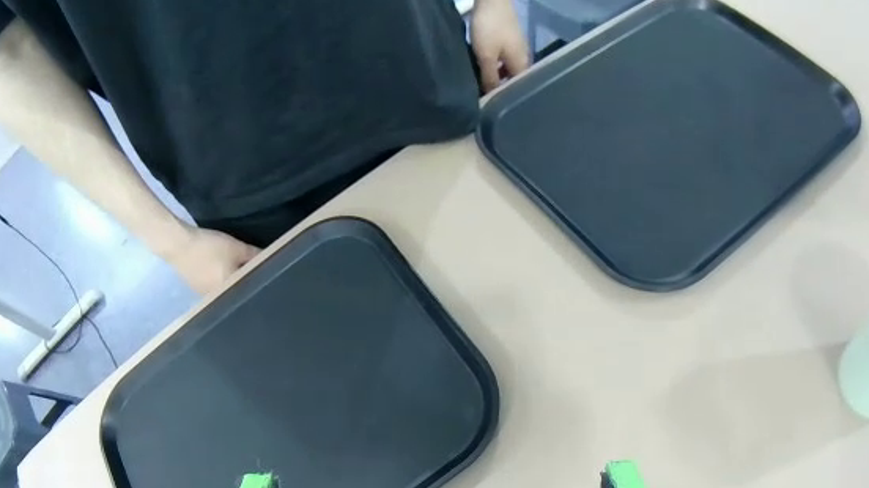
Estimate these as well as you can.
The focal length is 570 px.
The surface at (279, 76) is 13.0cm above the table.
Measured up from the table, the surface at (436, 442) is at 0.0cm.
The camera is 41.0cm above the table.
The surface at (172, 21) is 22.6cm above the table.
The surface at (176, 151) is 10.1cm above the table.
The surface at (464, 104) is 3.0cm above the table.
